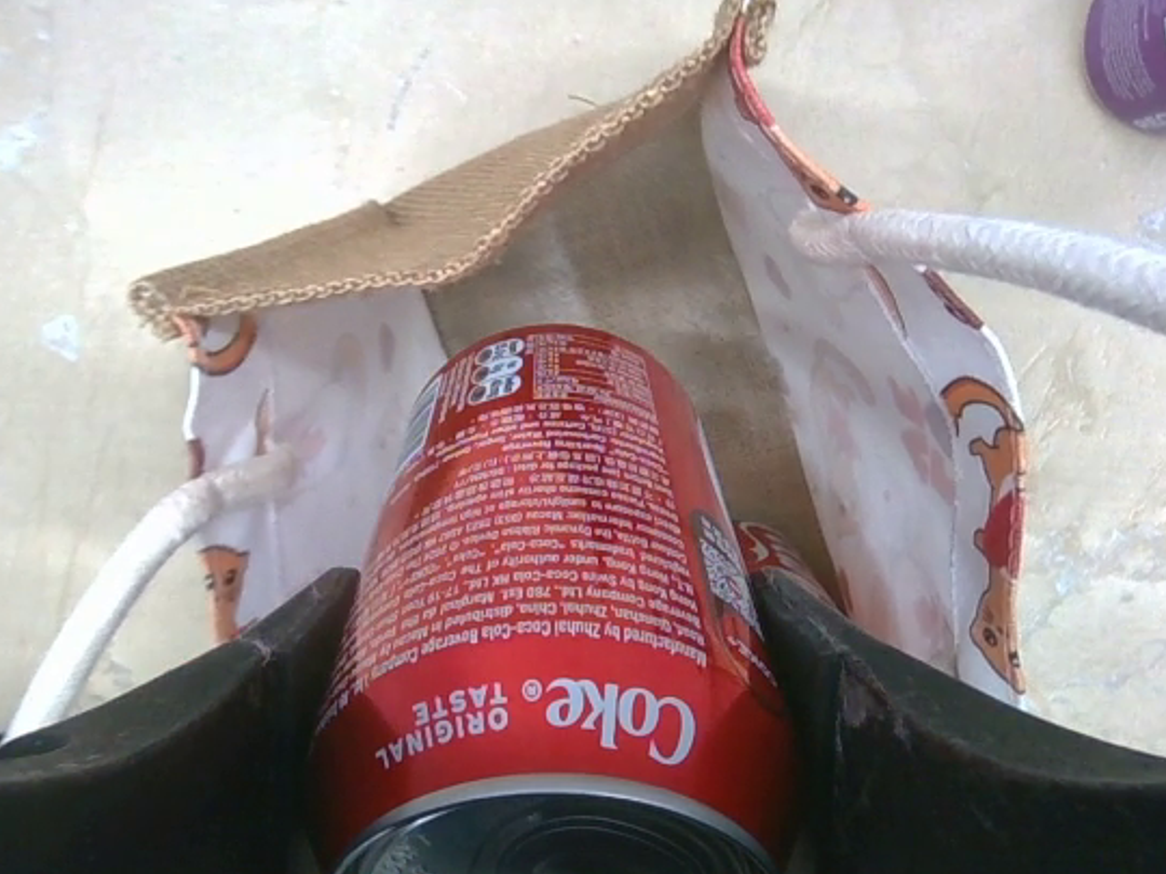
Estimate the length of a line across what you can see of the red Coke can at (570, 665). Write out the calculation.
True size ≈ 5.8 cm
Edges: (335, 665), (769, 665)
Apparent size = 769 - 335 = 434 px
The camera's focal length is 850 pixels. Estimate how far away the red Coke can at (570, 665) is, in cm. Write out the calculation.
Distance from the camera = focal length * true size / apparent size = 850 * 5.8 / 434 = 11.4 cm
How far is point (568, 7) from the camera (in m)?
0.29
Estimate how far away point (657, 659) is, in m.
0.10
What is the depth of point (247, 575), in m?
0.20
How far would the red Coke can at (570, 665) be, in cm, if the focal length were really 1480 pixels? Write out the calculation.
Distance from the camera = focal length * true size / apparent size = 1480 * 5.8 / 434 = 19.8 cm
